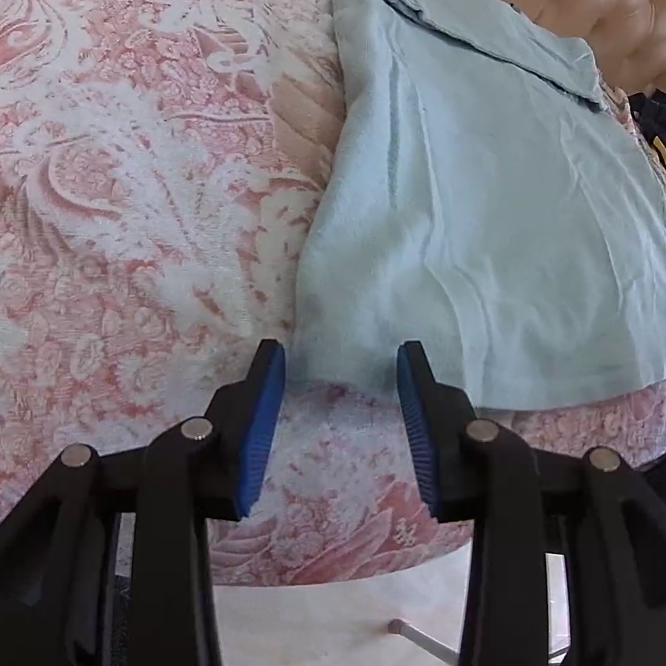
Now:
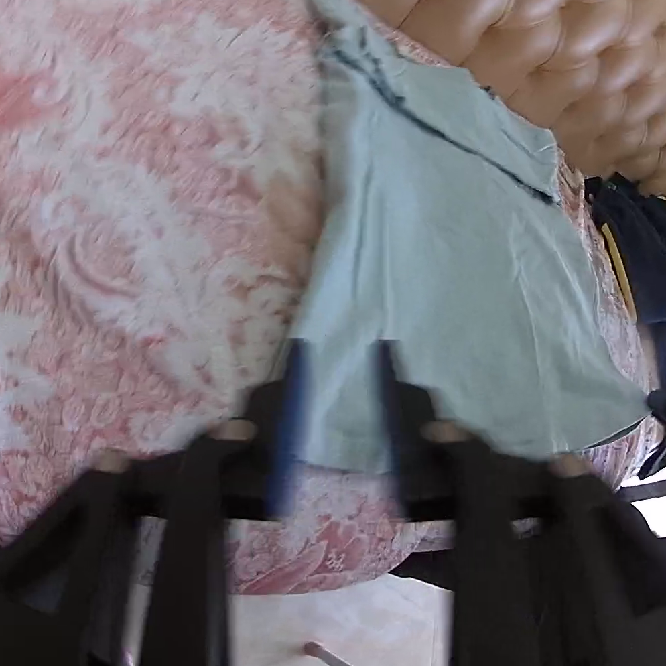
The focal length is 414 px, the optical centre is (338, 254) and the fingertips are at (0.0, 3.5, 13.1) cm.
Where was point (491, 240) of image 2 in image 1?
[541, 146]
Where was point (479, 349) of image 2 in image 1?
[547, 262]
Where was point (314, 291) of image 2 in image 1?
[340, 188]
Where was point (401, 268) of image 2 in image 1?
[443, 174]
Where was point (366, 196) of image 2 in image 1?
[394, 93]
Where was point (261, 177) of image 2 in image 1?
[265, 80]
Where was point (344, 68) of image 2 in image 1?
out of view
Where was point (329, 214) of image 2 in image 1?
[350, 112]
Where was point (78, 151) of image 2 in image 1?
[54, 80]
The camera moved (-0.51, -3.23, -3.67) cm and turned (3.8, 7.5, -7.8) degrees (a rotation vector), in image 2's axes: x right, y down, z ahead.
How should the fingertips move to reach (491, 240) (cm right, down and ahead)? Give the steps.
Same point in image 1: (541, 146)
Lens distortion: too large to triangulate
Depth ≈ 32.4 cm
Right of the camera ≈ 12.6 cm
Down from the camera ≈ -1.2 cm
From the fingertips = (right, down, depth) - fingertips = (12.6, -1.2, 32.4) - (0.0, 3.5, 13.1) = (12.6, -4.7, 19.3) cm
Would the fingertips close on that exact spot? no
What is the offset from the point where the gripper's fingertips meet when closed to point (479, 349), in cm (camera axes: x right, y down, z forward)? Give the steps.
Same point in image 1: (547, 262)
Lens distortion: too large to triangulate
Depth ≈ 26.3 cm
Right of the camera ≈ 9.5 cm
Down from the camera ≈ 6.4 cm
From the fingertips = (right, down, depth) - fingertips = (9.5, 6.4, 26.3) - (0.0, 3.5, 13.1) = (9.5, 2.9, 13.2) cm
Would the fingertips close on that exact spot? no
